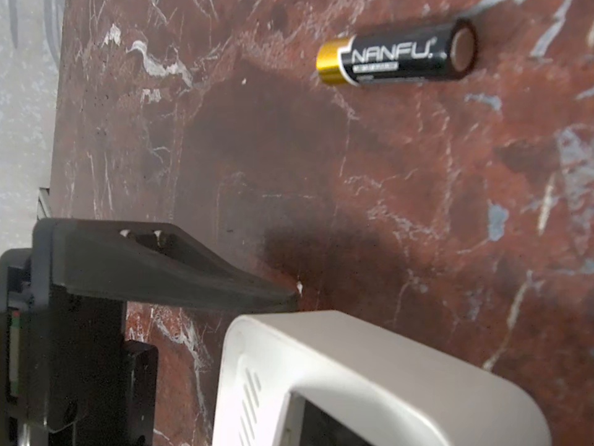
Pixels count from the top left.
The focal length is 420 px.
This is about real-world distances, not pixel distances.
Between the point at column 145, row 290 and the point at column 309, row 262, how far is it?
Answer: Looks like 6.3 cm.
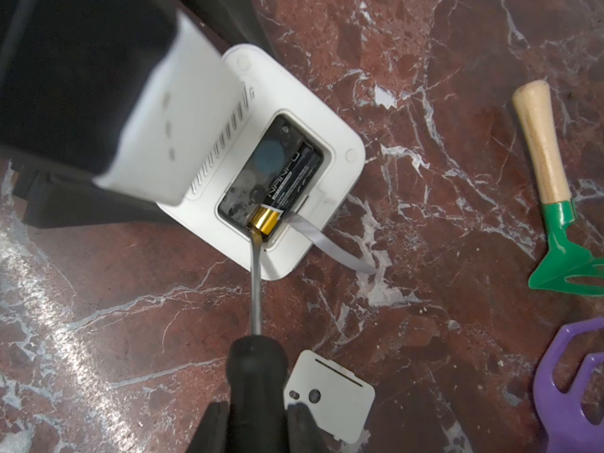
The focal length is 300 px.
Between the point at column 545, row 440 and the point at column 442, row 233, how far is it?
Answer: Looks like 15.9 cm.
